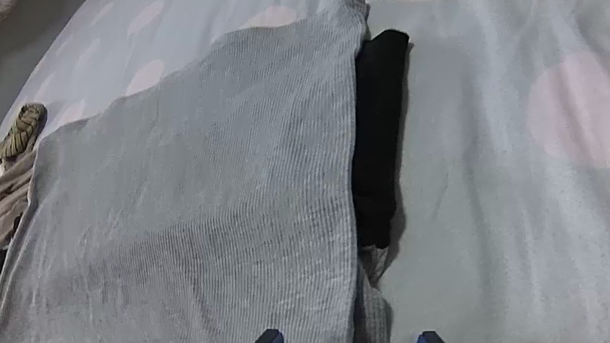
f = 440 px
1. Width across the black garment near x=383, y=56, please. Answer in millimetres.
22
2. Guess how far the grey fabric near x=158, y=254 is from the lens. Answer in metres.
0.250
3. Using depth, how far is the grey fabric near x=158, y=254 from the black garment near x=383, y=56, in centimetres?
18.2
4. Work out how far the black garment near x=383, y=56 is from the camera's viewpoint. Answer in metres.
0.242
